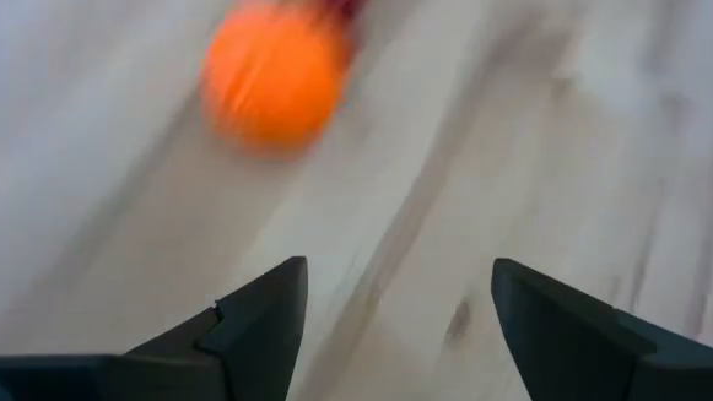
Input: how far away is point 462,180 from the camera in this shot
Options: 176 cm | 83 cm | 18 cm | 39 cm
Output: 18 cm
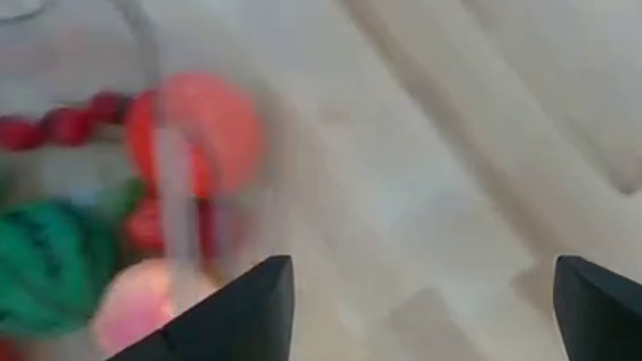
Input: how far away is point 309,351 from the camera in this shot
Options: 26 cm | 37 cm
Output: 26 cm
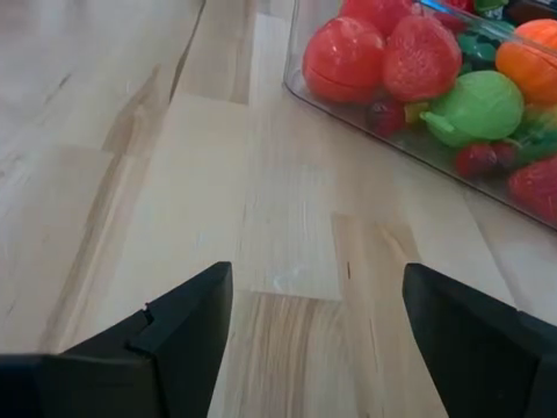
Input: how far away is point 322,268 from the camera in this shot
Options: 16 cm | 8 cm
Output: 16 cm
